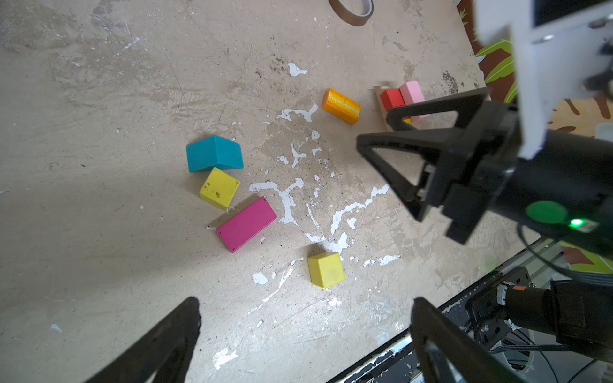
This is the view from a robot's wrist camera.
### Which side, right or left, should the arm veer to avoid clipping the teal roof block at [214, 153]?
Right

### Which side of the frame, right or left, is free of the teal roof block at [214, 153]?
Right

